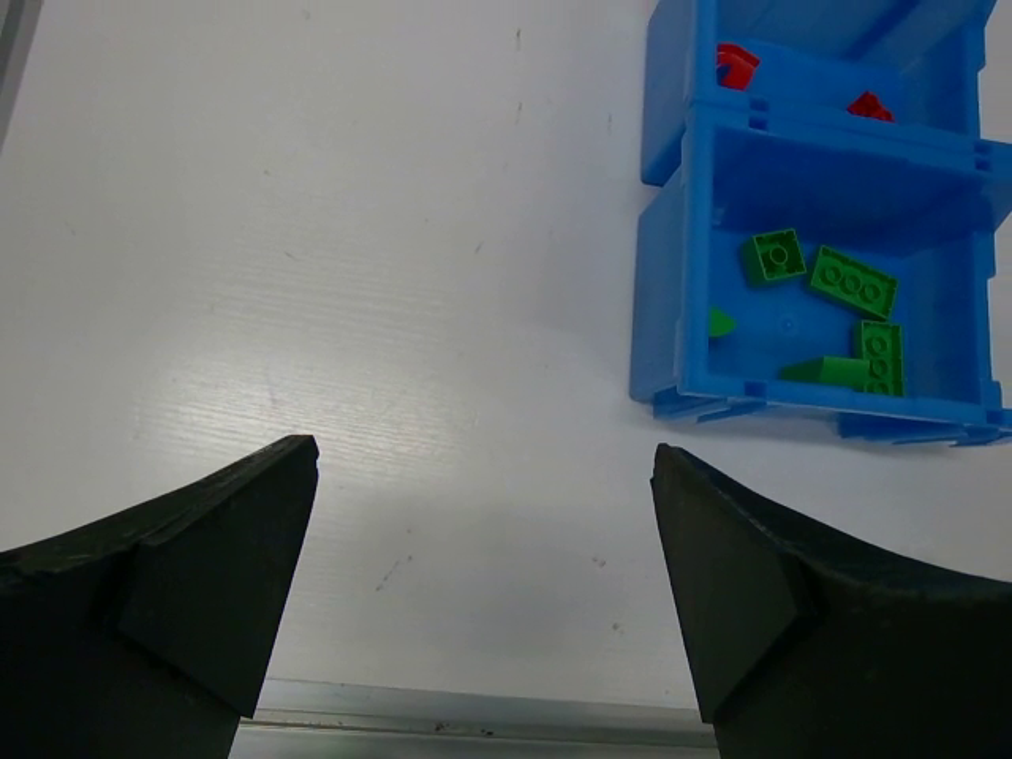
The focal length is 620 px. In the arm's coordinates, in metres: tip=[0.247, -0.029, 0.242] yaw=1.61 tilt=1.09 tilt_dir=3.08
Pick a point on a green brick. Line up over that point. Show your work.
Green brick: at (830, 370)
Going straight down, the gripper lands at: (428, 486)
Gap right in the image ≈ 0.237 m
Gap up in the image ≈ 0.070 m
Image right, in the arm's axes = (cos(yaw), sin(yaw)) = (cos(1.61), sin(1.61)) = (-0.039, 0.999)
Image up, in the arm's axes = (-sin(yaw), cos(yaw)) = (-0.999, -0.039)
Move = gap right · image right + gap up · image up = 0.237 · (-0.039, 0.999) + 0.070 · (-0.999, -0.039) = (-0.079, 0.234) m
Target = tip + move = (0.247, -0.029) + (-0.079, 0.234) = (0.168, 0.205) m
Distance to move = √((-0.079)² + 0.234²) = 0.247 m
Lined up already (within 0.02 m)? 0.247 ≥ 0.02, so no
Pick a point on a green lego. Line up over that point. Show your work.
Green lego: at (842, 277)
Going straight down, the gripper lands at: (428, 486)
Gap right in the image ≈ 0.277 m
Gap up in the image ≈ 0.144 m
Image right, in the arm's axes = (cos(yaw), sin(yaw)) = (cos(1.61), sin(1.61)) = (-0.039, 0.999)
Image up, in the arm's axes = (-sin(yaw), cos(yaw)) = (-0.999, -0.039)
Move = gap right · image right + gap up · image up = 0.277 · (-0.039, 0.999) + 0.144 · (-0.999, -0.039) = (-0.155, 0.271) m
Target = tip + move = (0.247, -0.029) + (-0.155, 0.271) = (0.092, 0.242) m
Distance to move = √((-0.155)² + 0.271²) = 0.312 m
Lined up already (within 0.02 m)? 0.312 ≥ 0.02, so no
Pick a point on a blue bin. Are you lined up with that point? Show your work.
Blue bin: at (911, 209)
Going straight down, the gripper lands at: (428, 486)
Gap right in the image ≈ 0.288 m
Gap up in the image ≈ 0.170 m
Image right, in the arm's axes = (cos(yaw), sin(yaw)) = (cos(1.61), sin(1.61)) = (-0.039, 0.999)
Image up, in the arm's axes = (-sin(yaw), cos(yaw)) = (-0.999, -0.039)
Move = gap right · image right + gap up · image up = 0.288 · (-0.039, 0.999) + 0.170 · (-0.999, -0.039) = (-0.181, 0.281) m
Target = tip + move = (0.247, -0.029) + (-0.181, 0.281) = (0.066, 0.252) m
Distance to move = √((-0.181)² + 0.281²) = 0.334 m
Lined up (within 0.02 m)? 0.334 ≥ 0.02, so no
